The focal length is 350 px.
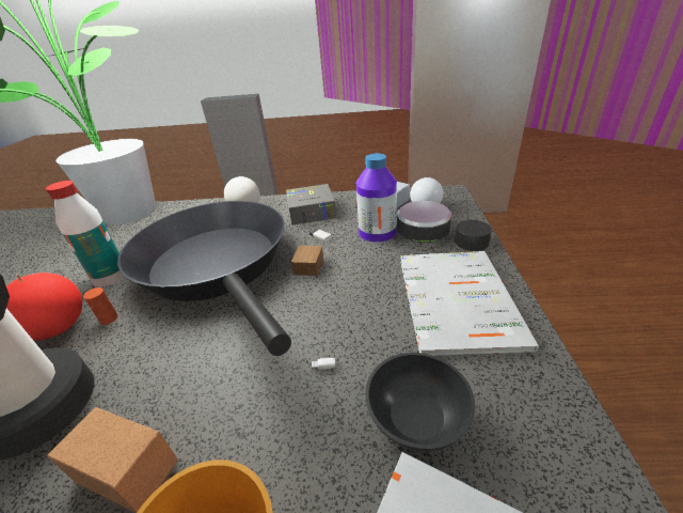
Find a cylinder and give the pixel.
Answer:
(100,306)

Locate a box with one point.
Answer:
(115, 457)

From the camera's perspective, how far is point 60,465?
0.270 m

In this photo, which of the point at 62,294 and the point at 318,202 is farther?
the point at 318,202

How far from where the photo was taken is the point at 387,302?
17.48 inches

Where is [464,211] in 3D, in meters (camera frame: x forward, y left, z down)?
(0.625, -0.218, -0.080)

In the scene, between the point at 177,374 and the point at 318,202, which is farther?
the point at 318,202

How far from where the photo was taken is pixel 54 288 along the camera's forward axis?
41.6 centimetres

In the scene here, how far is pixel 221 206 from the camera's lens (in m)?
0.628

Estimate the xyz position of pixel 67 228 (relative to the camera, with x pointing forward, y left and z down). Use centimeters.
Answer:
(46.5, 36.1, -3.7)

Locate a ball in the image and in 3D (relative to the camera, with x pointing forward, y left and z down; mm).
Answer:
(427,190), at (600, -146, -111)

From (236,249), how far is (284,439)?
1.096 feet

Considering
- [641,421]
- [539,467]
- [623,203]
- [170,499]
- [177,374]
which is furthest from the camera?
[623,203]

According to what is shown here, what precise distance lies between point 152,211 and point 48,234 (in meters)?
0.188

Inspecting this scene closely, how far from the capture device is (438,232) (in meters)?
0.538

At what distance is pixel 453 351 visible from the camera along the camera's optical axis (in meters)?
0.370

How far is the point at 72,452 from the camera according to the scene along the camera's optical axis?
10.56 inches

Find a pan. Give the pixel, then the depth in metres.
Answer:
(208, 255), 0.561 metres

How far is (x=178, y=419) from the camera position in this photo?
1.095 ft

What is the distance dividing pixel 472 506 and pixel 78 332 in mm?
471

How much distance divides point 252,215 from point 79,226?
0.245m
